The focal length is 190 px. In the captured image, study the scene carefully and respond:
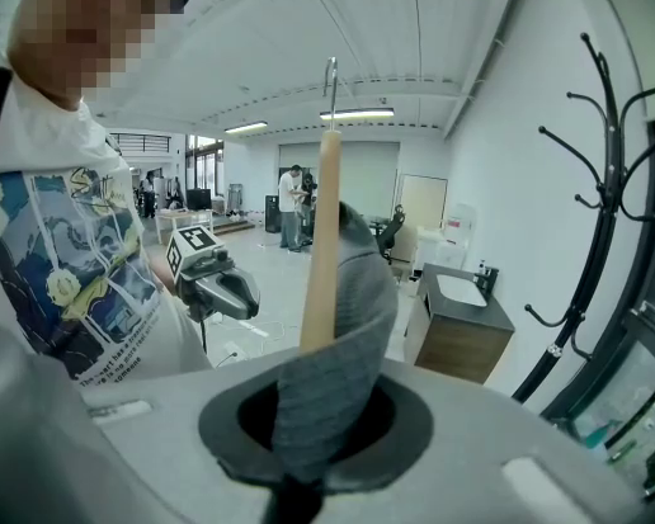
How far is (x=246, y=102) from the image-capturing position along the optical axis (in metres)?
2.637

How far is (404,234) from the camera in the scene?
3523mm

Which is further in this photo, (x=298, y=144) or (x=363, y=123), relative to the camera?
(x=298, y=144)

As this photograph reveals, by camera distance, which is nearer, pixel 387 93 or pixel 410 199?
pixel 387 93

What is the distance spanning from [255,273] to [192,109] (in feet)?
11.601

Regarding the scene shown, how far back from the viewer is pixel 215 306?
256mm

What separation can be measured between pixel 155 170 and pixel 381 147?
21.209 ft

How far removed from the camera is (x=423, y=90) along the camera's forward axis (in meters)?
1.793

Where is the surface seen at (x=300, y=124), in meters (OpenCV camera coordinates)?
(-0.625, -3.144, 3.770)

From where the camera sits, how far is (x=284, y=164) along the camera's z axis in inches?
176.70

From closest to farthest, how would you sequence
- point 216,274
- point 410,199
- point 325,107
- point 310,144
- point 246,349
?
1. point 216,274
2. point 246,349
3. point 325,107
4. point 410,199
5. point 310,144

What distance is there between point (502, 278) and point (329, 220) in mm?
1433

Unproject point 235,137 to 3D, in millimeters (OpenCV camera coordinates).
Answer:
(-2538, -3402, 4357)

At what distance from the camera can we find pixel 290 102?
2525 mm

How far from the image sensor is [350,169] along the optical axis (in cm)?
393.4

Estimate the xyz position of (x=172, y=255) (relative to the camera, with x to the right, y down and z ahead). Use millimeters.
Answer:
(-260, -8, 268)

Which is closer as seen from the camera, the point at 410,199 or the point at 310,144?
the point at 410,199

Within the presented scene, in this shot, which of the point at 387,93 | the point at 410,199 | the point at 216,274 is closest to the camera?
the point at 216,274

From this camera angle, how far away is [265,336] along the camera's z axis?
157.1 centimetres

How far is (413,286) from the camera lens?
104.47 inches

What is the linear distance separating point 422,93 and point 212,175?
5428 mm

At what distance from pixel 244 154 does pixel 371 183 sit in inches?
144.08

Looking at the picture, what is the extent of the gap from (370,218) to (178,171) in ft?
19.249
